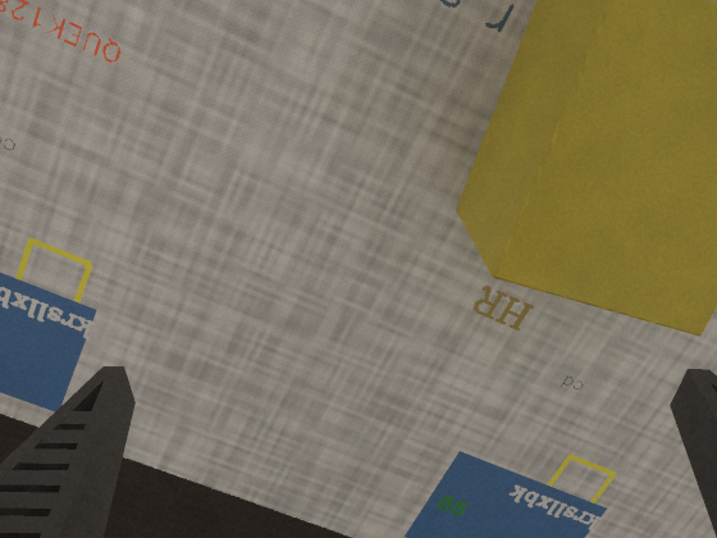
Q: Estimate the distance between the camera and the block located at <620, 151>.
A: I'd estimate 16.8 centimeters.
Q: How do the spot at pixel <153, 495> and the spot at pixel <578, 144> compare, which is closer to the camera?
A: I'd say the spot at pixel <578, 144>.
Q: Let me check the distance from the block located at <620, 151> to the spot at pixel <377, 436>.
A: Approximately 14.4 centimeters.
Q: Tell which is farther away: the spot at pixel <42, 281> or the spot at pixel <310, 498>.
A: The spot at pixel <310, 498> is further away.
